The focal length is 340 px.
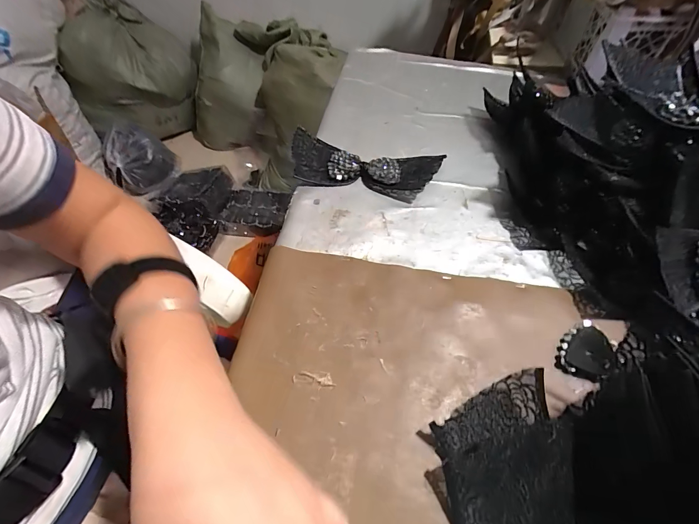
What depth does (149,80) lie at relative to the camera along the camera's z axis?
1309 mm

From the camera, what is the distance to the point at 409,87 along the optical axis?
588mm

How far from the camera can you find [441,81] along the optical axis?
1.925 ft

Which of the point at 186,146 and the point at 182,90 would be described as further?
the point at 186,146

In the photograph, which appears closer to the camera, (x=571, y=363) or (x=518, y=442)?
(x=518, y=442)

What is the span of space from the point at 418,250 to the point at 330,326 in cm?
13.6

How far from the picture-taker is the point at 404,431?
27.4 centimetres

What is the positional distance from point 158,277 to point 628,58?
1.765 ft

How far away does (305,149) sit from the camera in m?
0.459

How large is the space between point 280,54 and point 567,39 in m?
0.934

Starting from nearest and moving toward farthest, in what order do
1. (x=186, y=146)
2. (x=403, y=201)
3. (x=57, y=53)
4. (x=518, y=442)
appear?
(x=518, y=442) → (x=403, y=201) → (x=57, y=53) → (x=186, y=146)

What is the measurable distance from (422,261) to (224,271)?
0.237m

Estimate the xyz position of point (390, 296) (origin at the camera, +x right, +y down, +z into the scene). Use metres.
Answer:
(0.041, 0.034, 0.343)

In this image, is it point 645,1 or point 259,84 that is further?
point 259,84

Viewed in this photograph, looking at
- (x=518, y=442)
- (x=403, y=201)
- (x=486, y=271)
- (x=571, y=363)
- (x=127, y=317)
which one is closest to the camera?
(x=127, y=317)

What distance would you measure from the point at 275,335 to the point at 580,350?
28.2 centimetres

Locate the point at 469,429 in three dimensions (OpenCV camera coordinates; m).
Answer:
(0.094, 0.130, 0.268)

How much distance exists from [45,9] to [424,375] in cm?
161.1

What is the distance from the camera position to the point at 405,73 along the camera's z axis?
614 mm

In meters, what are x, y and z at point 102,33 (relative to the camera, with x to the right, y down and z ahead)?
(-0.910, -0.843, 1.270)

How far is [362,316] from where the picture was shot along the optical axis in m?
0.330

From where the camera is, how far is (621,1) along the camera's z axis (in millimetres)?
511

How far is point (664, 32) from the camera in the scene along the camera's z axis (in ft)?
1.774
